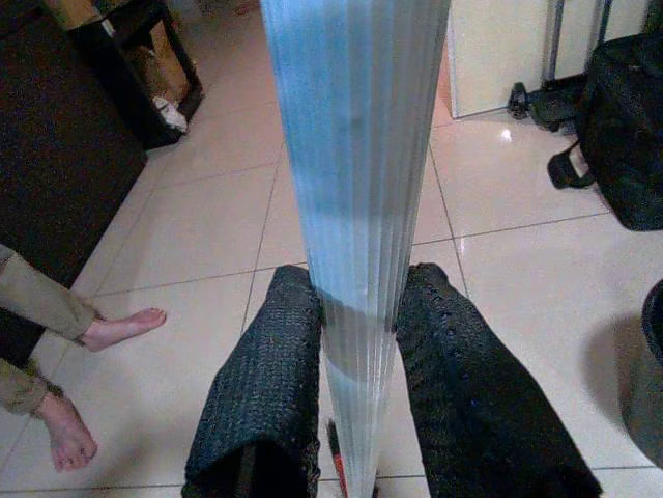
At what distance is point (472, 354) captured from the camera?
6.5cm

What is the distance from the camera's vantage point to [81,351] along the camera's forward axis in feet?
3.778

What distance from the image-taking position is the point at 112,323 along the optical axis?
110.7cm

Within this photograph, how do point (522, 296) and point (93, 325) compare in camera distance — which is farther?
point (93, 325)

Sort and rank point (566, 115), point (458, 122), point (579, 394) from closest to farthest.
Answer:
point (579, 394) → point (566, 115) → point (458, 122)

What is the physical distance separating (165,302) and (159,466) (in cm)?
44.1

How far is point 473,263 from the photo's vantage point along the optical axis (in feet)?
2.947

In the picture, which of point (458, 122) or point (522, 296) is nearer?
point (522, 296)

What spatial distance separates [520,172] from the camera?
3.338 ft

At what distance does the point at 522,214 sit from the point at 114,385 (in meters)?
1.050

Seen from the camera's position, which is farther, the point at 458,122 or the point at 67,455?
the point at 458,122

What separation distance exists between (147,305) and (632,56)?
52.29 inches

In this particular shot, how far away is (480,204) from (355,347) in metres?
0.967

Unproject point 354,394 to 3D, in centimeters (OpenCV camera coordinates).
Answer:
(0.8, 4.6, 12.8)

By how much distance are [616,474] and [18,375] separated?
3.784 feet

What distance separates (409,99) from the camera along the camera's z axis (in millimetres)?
59

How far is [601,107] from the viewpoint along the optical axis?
88.2 cm

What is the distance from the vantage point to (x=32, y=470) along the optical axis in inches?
37.11

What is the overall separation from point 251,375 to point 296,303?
0.022 m

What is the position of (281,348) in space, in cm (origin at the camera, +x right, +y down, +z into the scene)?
(-0.7, 1.7, 6.7)

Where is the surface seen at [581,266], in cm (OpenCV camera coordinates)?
(50.5, 4.4, 82.5)

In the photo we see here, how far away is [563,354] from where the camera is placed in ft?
2.400

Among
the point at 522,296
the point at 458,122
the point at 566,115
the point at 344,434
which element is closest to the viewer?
the point at 344,434
